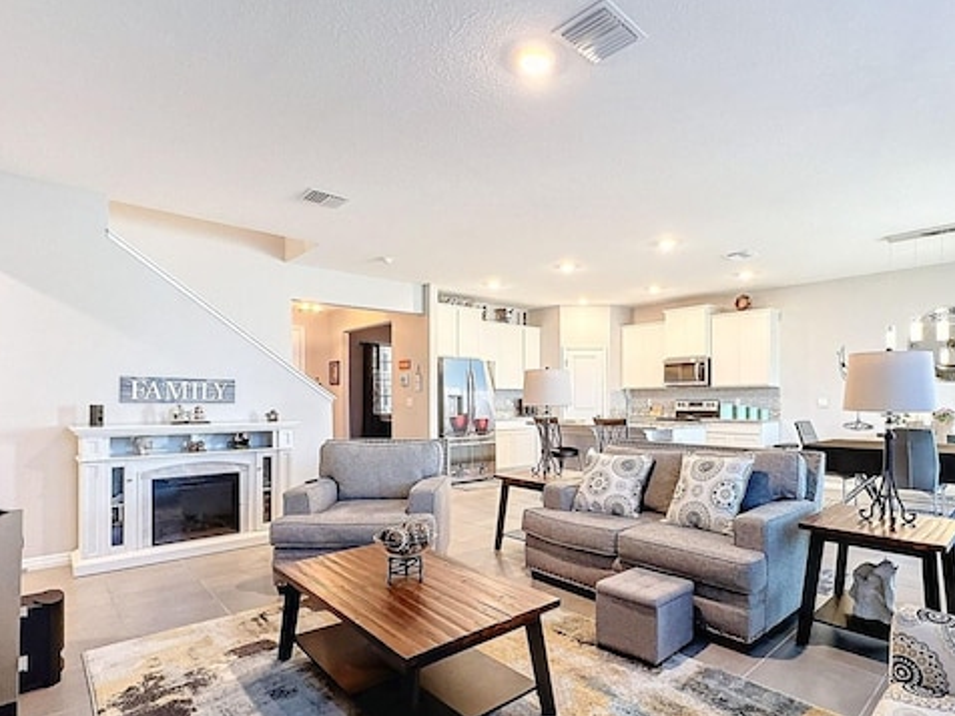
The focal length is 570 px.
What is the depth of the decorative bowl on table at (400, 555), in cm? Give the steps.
Opposite edges: (406, 519), (406, 580)
Real span ~ 26.6 cm
Span in pixels = 580 - 519 = 61 px
Distance = focal length * real span / span in pixels = 570 * 26.6 / 61 = 248.6 cm
